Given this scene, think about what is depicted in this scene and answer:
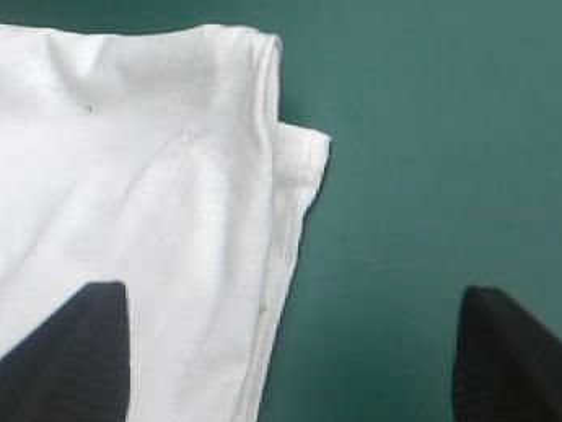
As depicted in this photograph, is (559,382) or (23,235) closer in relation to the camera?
(559,382)

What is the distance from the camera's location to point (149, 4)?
31.1 centimetres

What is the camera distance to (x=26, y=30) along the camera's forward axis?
306 mm

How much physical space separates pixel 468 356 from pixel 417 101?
18.9 cm

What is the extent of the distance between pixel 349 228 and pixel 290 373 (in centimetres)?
5.4

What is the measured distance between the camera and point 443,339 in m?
0.280

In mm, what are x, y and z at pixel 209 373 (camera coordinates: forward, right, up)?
(284, -25, -56)

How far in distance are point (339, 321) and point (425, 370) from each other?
0.033m

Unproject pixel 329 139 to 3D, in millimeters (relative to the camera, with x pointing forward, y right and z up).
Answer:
(293, 18, 26)

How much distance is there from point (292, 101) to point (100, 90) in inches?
2.87

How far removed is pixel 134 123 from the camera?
303 millimetres

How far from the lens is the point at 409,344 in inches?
11.05

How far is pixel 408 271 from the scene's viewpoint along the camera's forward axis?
0.933ft

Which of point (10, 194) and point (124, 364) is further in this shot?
point (10, 194)

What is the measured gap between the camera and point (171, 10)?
309mm

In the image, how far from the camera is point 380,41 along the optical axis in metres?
0.299

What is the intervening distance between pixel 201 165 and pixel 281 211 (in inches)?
1.32

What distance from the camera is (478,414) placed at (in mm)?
112

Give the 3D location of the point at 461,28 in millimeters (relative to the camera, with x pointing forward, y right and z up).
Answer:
(296, 68, 68)
